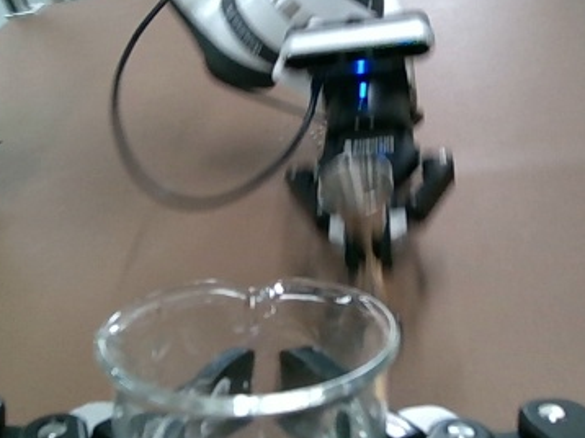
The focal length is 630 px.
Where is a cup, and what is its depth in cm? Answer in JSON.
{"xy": [247, 417], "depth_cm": 10.3}
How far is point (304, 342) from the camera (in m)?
0.154
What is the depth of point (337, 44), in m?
0.447
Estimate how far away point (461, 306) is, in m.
0.499
